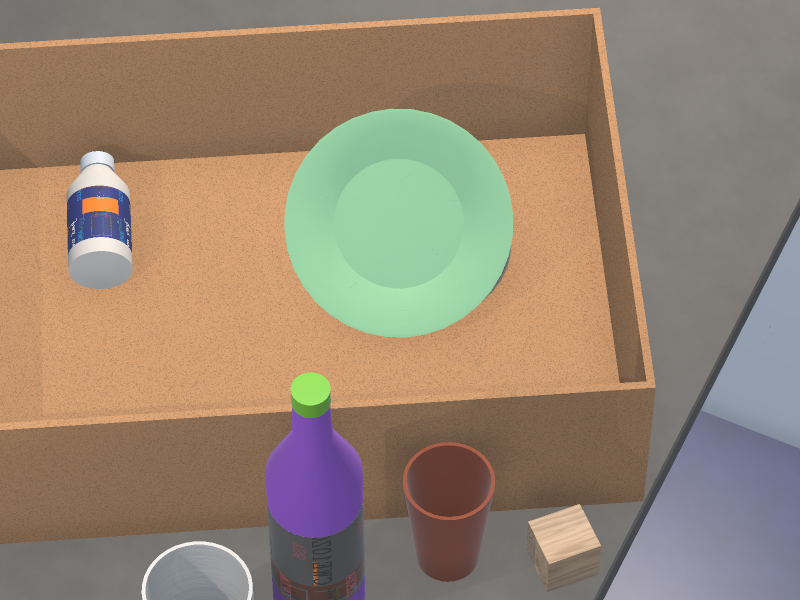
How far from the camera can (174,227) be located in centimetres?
297.2

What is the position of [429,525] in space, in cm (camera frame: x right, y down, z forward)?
(2.4, 18.1, 267.9)

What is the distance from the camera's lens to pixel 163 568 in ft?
8.802

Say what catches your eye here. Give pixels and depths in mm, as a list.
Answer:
- cup (448, 507): 2765 mm
- plate (398, 223): 2900 mm

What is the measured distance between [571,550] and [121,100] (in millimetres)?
583

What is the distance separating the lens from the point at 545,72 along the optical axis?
116.42 inches

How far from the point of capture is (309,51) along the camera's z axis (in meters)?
2.909

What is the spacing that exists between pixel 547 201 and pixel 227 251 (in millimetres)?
290

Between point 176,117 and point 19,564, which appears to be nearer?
point 19,564

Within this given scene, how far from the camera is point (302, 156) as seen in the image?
3.018 metres

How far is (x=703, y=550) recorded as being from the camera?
384.0cm

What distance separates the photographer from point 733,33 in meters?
3.106

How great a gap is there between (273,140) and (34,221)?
0.226 meters

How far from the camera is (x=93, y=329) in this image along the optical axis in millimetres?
2907

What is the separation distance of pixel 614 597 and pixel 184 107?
107.8cm

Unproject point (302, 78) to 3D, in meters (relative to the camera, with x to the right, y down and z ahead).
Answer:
(-0.086, -0.195, 2.938)

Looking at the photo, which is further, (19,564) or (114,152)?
(114,152)
